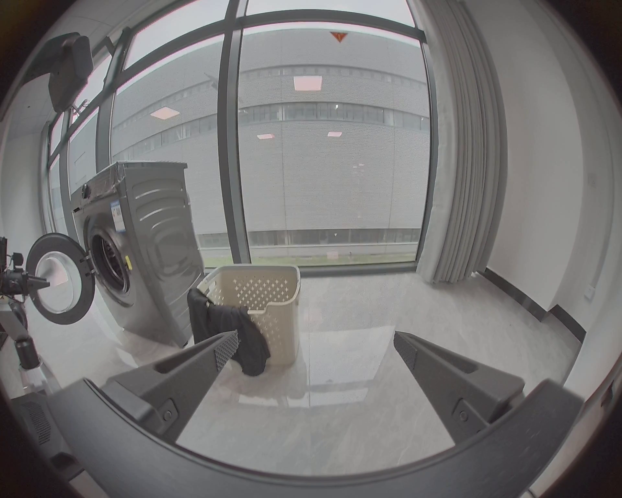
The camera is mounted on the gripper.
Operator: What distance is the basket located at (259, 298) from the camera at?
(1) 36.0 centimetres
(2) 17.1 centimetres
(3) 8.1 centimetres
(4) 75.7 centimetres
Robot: 4
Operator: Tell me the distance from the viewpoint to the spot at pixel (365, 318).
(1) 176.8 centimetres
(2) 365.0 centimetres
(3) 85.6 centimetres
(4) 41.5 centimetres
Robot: 3
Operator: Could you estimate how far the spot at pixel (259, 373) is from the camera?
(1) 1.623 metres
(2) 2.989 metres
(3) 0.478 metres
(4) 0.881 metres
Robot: 3
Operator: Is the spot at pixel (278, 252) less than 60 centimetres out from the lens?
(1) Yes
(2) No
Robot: 2
